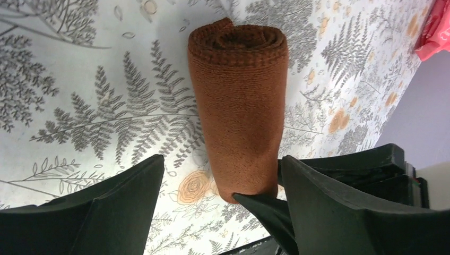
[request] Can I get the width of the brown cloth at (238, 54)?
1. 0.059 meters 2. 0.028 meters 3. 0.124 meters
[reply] 1. 0.059 meters
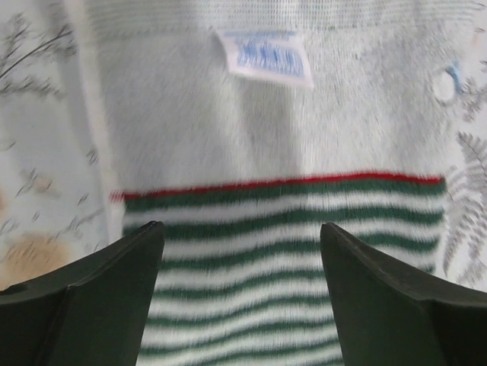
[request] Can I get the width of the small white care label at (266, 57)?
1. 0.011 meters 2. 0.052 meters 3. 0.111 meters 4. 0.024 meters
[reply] 4. 0.024 meters
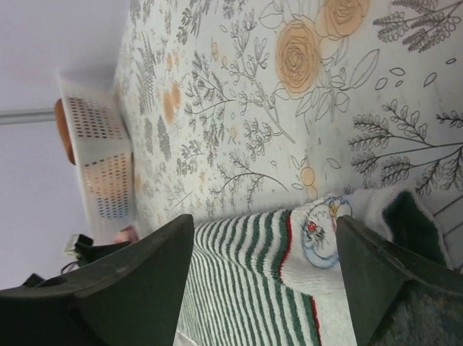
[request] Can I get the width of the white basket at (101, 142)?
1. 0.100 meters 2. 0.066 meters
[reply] 1. 0.100 meters
